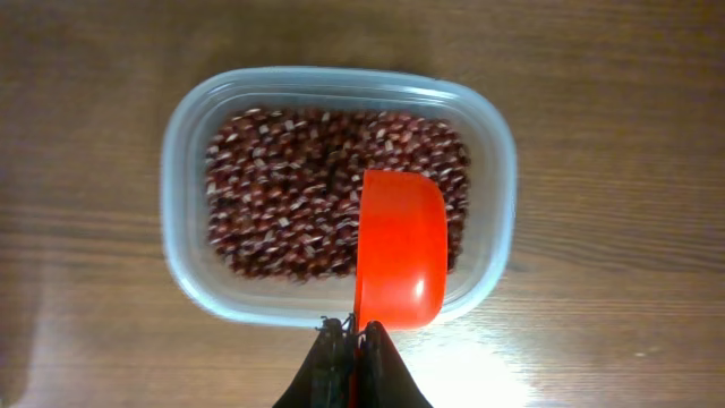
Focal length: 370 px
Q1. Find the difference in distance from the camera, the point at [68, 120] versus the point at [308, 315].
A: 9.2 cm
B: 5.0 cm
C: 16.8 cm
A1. B

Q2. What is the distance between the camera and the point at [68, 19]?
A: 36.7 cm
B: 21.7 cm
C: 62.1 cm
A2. B

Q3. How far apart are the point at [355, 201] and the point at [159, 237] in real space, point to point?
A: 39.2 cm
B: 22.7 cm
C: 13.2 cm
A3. C

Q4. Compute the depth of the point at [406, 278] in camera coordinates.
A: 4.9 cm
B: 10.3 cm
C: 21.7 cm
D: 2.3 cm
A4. B

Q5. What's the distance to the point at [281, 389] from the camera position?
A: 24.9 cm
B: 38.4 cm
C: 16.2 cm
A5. A

